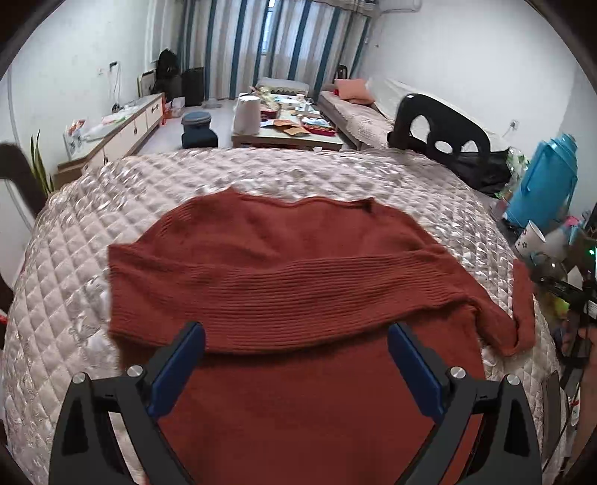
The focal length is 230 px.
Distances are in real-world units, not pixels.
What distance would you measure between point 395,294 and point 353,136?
2.184m

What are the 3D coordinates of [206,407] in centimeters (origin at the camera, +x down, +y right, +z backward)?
(10.1, -5.9, -12.1)

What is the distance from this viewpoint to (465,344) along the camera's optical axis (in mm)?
176

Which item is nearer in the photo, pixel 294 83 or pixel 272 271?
pixel 272 271

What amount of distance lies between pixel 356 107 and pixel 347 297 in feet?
8.917

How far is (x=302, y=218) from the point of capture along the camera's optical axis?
0.249m

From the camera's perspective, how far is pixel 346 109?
2024 mm

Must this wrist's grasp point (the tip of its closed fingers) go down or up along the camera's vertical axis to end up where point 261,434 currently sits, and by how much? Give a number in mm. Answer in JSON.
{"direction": "down", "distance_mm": 82}

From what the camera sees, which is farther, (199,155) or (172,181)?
(199,155)

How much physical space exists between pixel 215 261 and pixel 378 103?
310.4cm

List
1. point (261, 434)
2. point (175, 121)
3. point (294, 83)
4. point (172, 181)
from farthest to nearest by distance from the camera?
point (294, 83), point (175, 121), point (172, 181), point (261, 434)

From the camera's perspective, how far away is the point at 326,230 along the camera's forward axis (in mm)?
242

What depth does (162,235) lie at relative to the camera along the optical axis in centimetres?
19.6

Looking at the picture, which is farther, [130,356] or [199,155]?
[199,155]

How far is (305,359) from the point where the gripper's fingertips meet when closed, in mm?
49

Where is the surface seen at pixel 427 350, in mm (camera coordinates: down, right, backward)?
(40, 57, -80)

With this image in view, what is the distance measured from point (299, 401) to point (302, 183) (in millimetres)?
270

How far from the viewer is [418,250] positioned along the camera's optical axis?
0.237 meters

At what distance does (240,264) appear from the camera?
0.653 feet

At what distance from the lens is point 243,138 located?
3.507 feet

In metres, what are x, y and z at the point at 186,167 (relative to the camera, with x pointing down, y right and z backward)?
(-0.135, -0.163, -0.302)

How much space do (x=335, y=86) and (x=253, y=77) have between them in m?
1.361

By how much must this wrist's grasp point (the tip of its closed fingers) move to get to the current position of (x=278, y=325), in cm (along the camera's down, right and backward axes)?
(1.6, -1.2, -3.4)

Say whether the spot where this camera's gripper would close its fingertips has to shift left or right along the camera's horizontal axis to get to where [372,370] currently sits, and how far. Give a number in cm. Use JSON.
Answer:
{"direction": "right", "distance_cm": 6.1}

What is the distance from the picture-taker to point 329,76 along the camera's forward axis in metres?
2.921

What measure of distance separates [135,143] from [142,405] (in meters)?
2.268

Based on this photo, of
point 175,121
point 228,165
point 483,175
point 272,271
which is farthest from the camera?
point 175,121
